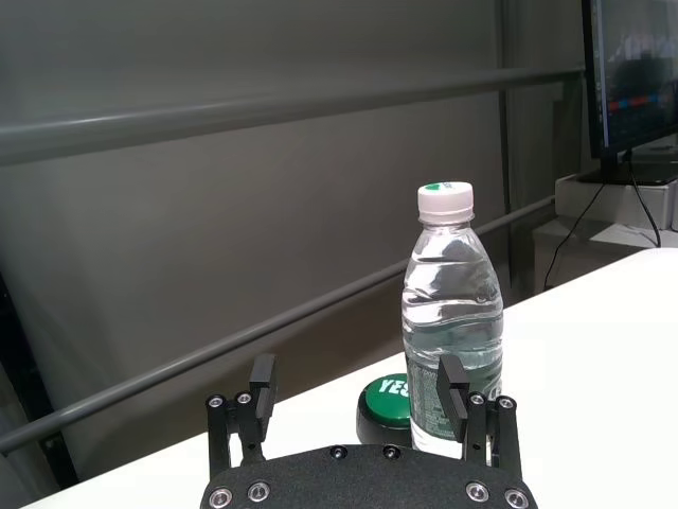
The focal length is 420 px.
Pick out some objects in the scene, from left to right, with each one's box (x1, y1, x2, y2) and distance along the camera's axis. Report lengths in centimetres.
1. gray metal railing: [0, 68, 583, 165], 45.7 cm
2. gray metal railing: [0, 196, 554, 454], 51.1 cm
3. green button: [365, 373, 410, 427], 35.8 cm
4. clear plastic water bottle: [402, 182, 503, 456], 24.0 cm
5. white box: [555, 175, 676, 229], 99.7 cm
6. black computer monitor: [583, 0, 678, 178], 87.9 cm

